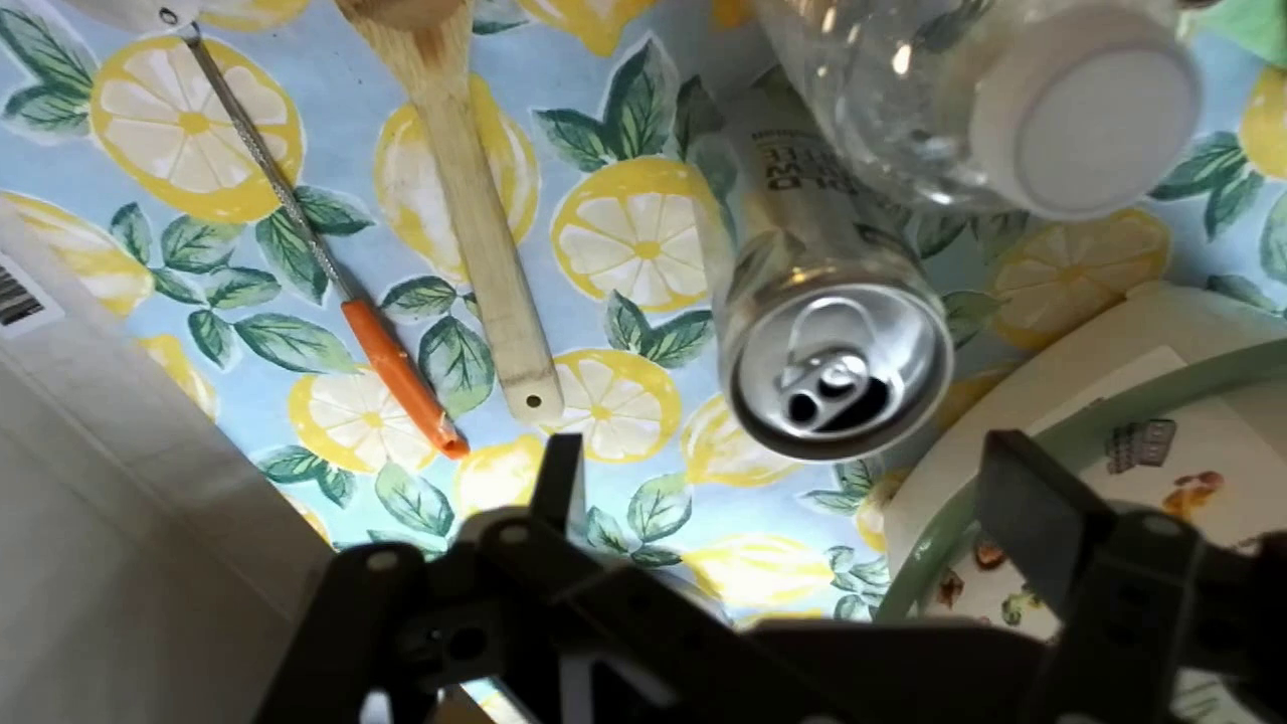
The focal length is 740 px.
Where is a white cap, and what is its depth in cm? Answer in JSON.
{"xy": [1088, 97], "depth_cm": 10.0}
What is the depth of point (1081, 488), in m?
0.129
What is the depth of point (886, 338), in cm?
17.7
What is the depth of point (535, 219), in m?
0.319
